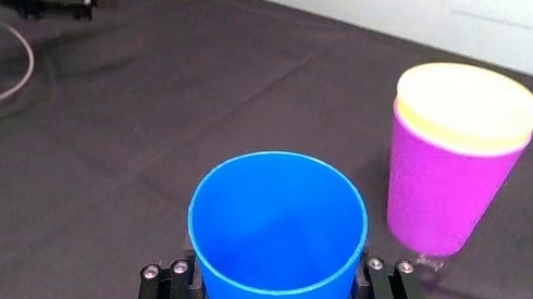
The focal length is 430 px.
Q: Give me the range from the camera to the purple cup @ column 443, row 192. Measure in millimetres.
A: Looks like 205 millimetres.
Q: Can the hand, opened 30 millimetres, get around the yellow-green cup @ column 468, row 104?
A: No
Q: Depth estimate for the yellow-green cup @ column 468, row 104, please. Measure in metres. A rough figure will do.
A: Roughly 0.20 metres.
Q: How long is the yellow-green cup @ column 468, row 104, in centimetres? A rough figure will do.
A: Estimated 10 centimetres.
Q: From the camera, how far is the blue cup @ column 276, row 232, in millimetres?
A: Approximately 182 millimetres.
